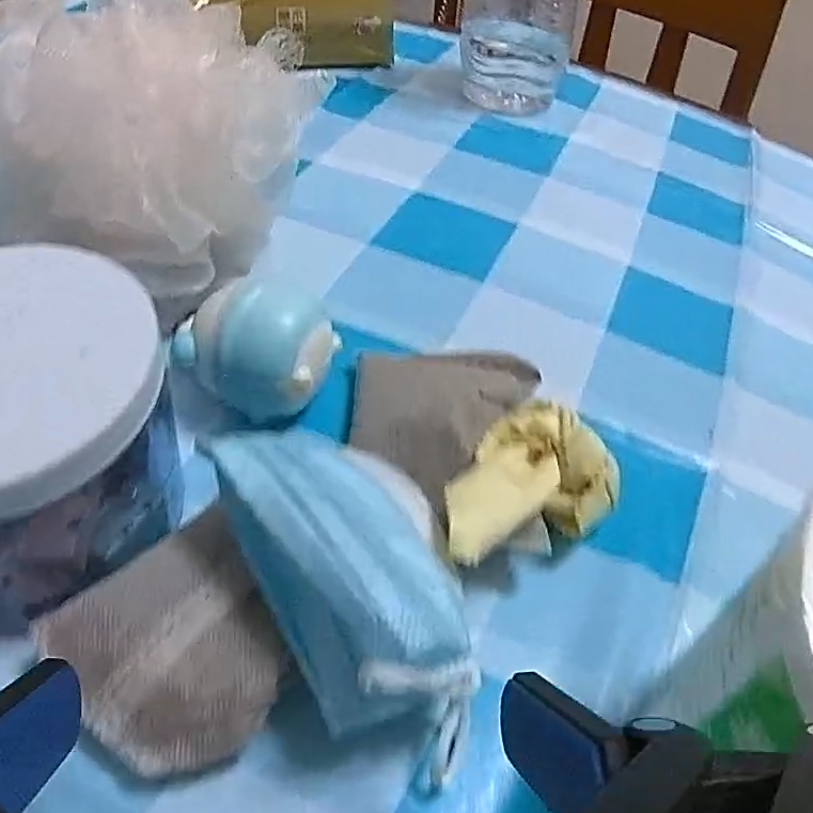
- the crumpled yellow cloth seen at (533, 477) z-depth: 9 inches
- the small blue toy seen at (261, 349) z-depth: 10 inches
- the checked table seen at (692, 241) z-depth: 14 inches
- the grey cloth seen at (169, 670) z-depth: 8 inches
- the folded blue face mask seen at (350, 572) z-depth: 7 inches
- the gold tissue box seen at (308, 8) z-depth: 17 inches
